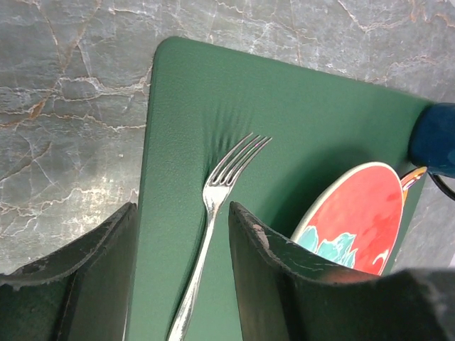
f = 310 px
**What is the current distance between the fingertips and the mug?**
35.4cm

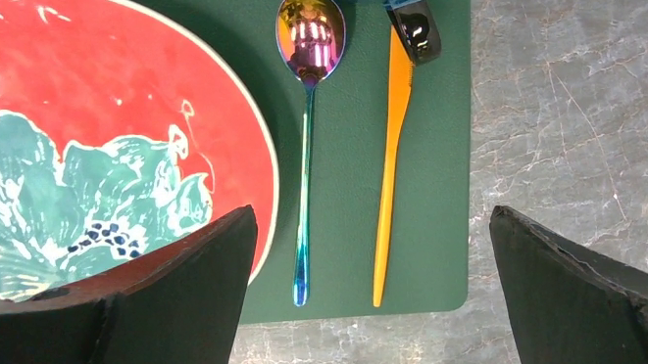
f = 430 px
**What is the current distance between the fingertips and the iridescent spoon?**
12.4cm

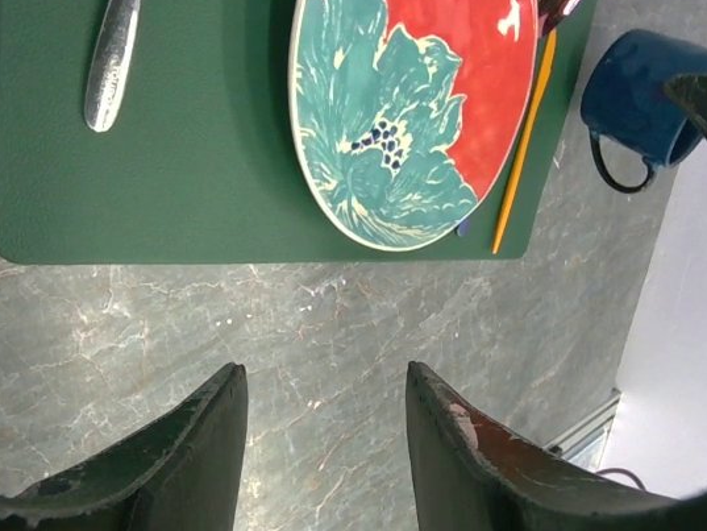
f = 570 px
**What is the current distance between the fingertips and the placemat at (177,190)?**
16.5cm

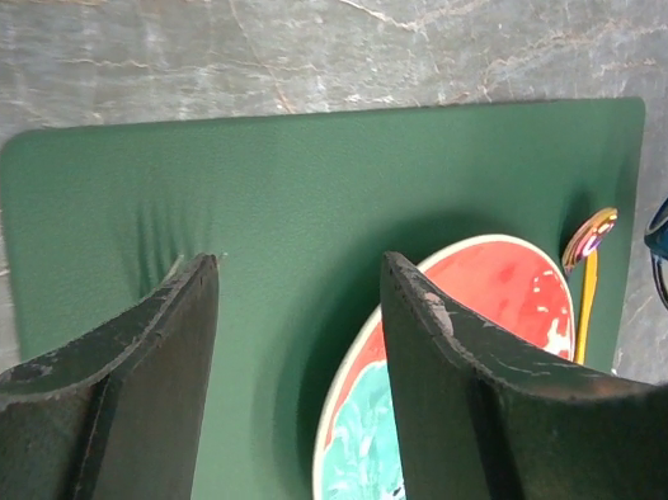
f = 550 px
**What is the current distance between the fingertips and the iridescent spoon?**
31.2cm

